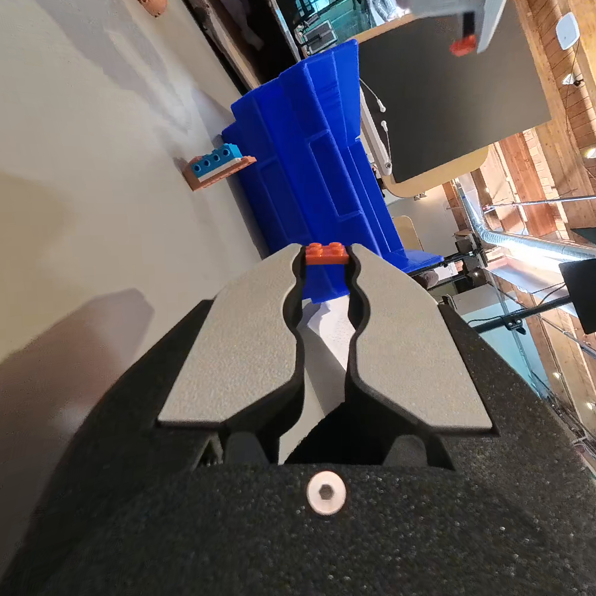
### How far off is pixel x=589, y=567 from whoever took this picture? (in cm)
approx. 4.6 cm

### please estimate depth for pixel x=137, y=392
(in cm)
approx. 7.4 cm

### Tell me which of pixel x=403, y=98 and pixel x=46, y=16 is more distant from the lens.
pixel x=403, y=98

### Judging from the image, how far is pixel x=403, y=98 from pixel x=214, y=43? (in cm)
approx. 38.9 cm

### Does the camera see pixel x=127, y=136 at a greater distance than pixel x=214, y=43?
no

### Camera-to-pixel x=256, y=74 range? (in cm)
approx. 53.6 cm

